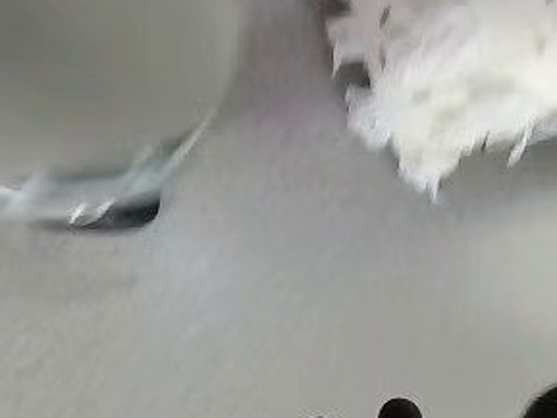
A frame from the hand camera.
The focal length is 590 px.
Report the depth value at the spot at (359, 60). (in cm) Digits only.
59.9
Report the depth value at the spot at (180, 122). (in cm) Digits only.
56.6
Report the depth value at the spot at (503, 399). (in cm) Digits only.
61.6
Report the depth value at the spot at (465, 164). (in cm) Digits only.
62.0
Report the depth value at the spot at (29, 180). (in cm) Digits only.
53.8
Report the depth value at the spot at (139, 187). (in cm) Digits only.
55.6
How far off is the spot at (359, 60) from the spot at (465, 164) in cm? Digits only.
15.3
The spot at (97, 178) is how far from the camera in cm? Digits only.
55.0
